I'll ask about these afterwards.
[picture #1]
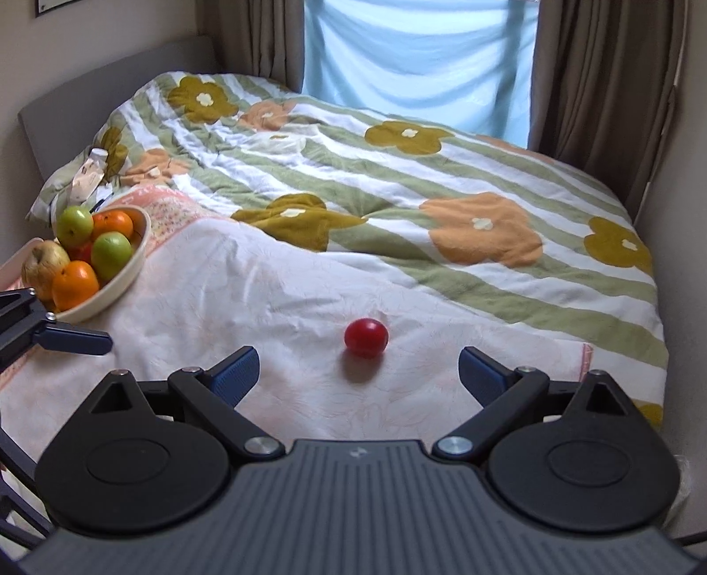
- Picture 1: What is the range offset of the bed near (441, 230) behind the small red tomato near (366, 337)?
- Roughly 16.3 inches farther from the camera.
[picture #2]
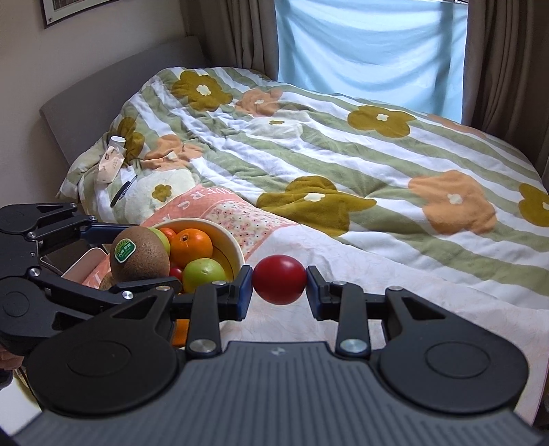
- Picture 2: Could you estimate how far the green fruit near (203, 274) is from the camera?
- Approximately 10.4 inches.
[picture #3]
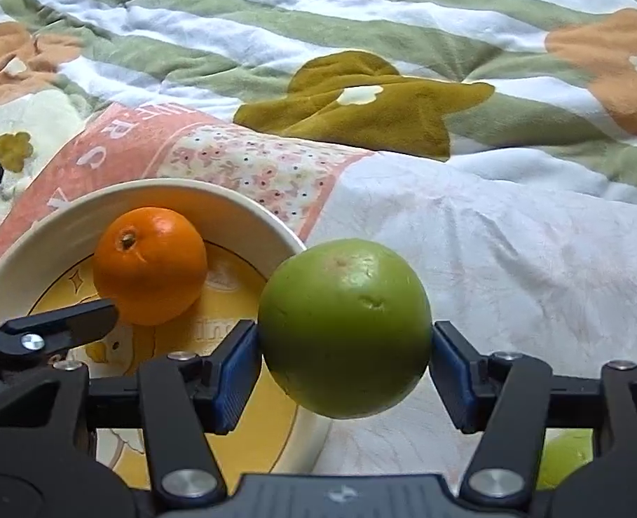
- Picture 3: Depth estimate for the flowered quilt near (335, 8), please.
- Approximately 28.0 inches.
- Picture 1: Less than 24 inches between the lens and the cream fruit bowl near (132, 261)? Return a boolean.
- True
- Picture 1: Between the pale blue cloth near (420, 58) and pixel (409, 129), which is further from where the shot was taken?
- The pale blue cloth near (420, 58), it's more distant.
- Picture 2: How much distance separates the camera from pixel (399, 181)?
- 26.6 inches, roughly.
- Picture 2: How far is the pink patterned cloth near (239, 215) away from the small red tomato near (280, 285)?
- Best guess: 10.4 inches.
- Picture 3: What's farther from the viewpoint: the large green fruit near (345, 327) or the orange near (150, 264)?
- I'd go with the orange.
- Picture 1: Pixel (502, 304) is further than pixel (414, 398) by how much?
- Looks like 12.1 inches.
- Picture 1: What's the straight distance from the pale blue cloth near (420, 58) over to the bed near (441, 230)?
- About 39.9 inches apart.
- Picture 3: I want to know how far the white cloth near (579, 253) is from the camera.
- Looks like 9.9 inches.
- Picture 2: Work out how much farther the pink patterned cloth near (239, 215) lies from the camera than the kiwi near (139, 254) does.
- Approximately 8.9 inches.
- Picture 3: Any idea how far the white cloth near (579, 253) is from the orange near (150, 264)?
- Close to 8.4 inches.
